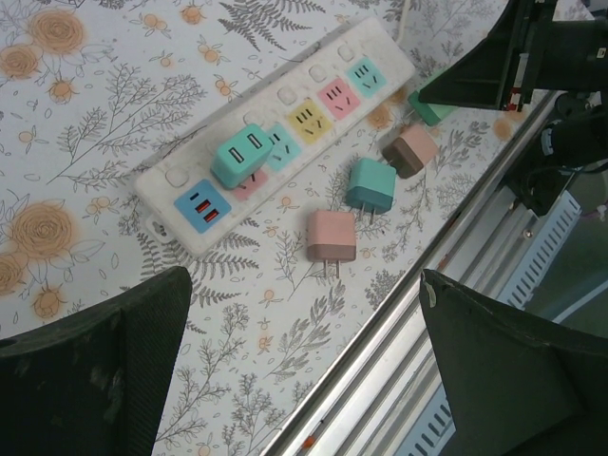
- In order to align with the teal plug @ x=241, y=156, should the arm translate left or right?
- Left, that's it.
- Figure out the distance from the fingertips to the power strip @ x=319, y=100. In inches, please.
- 9.7 inches in a straight line.
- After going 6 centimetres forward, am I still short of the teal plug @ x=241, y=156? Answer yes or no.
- yes
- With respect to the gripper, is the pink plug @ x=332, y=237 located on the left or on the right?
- Easy: right.
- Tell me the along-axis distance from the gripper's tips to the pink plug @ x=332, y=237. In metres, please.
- 0.129 metres or so.
